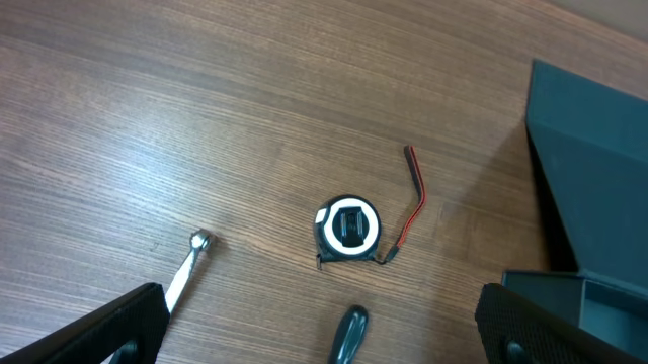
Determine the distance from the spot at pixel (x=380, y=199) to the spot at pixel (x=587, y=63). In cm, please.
Close to 31.1 cm.
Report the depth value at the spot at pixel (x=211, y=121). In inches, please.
11.7 in, roughly.
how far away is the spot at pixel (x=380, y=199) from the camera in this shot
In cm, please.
Roughly 30.7 cm from the viewpoint.
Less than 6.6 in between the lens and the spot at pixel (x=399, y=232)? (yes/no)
No
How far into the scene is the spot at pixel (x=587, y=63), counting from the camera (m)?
Estimated at 0.382 m.
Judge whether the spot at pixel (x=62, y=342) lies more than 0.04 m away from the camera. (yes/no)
Yes
